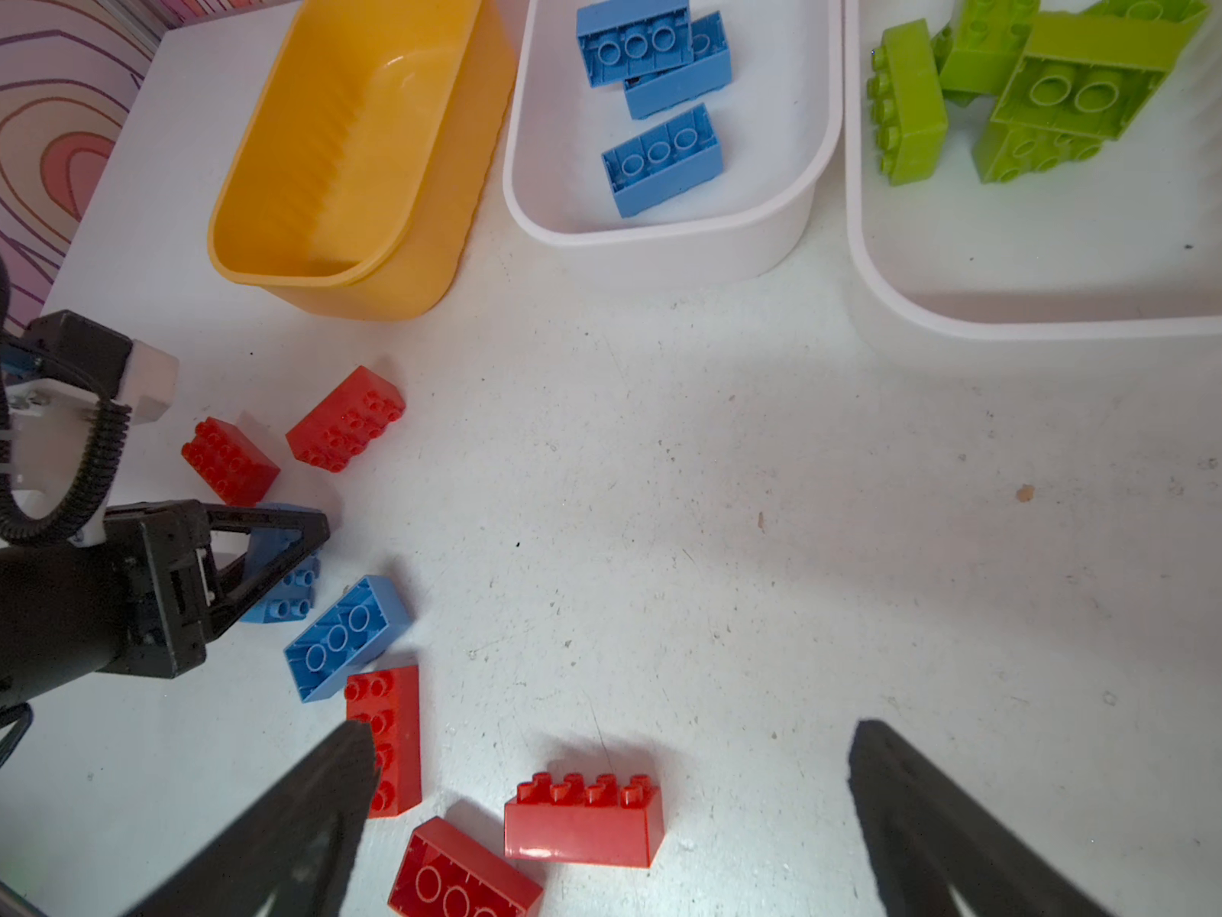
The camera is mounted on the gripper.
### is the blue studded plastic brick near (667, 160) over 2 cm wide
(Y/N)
Y.

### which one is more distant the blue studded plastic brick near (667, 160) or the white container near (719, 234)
blue studded plastic brick

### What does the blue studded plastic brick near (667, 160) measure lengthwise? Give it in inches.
2.5

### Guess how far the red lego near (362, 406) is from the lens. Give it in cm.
31.2

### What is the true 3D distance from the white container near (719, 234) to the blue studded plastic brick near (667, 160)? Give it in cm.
9.5

